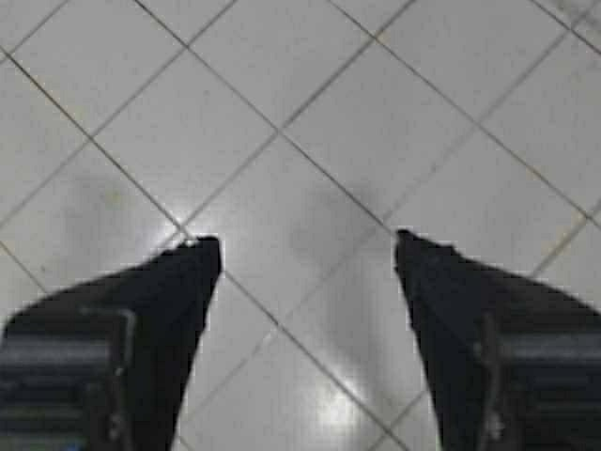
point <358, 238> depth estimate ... 117.5 cm
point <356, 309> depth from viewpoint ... 115.6 cm
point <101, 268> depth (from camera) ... 119.4 cm
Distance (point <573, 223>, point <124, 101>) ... 92.5 cm
